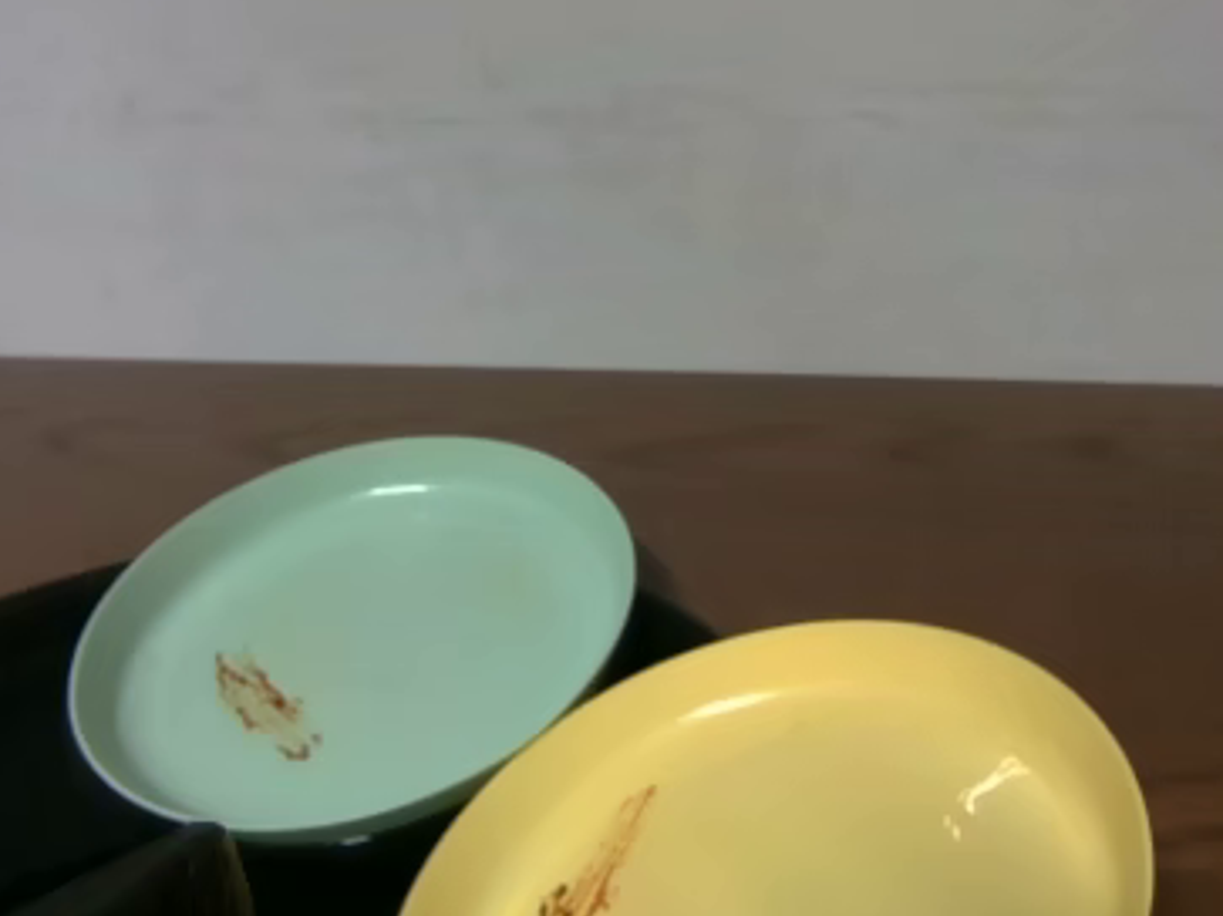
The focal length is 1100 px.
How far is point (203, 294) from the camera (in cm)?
62.2
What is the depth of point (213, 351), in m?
0.64
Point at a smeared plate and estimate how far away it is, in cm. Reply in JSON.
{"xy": [358, 628], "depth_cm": 40.1}
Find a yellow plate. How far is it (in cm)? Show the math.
Position in the image: (776, 907)
Edge pixels: (419, 880), (1150, 880)
Size in the image = 1150 − 419 = 731 px
Physical size ≈ 18.4 cm
Depth = focal length × physical size ÷ size in the image = 1100 × 18.4 ÷ 731 = 27.7 cm
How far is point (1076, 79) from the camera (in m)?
0.52
